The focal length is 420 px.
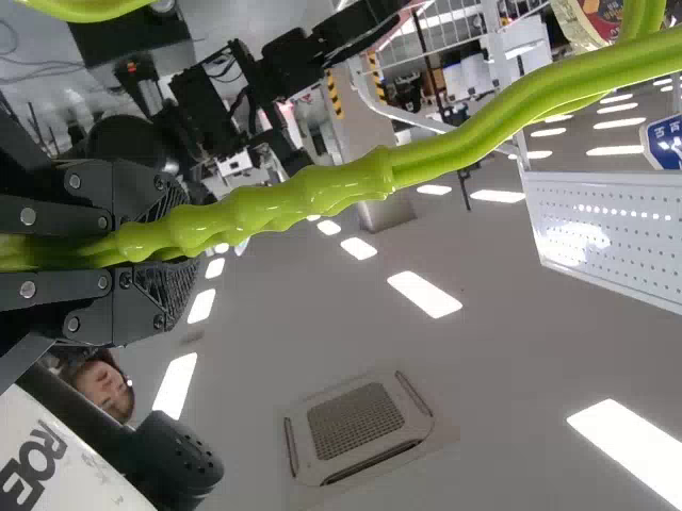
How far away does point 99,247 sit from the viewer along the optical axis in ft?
0.399

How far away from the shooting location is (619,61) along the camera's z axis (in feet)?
0.338
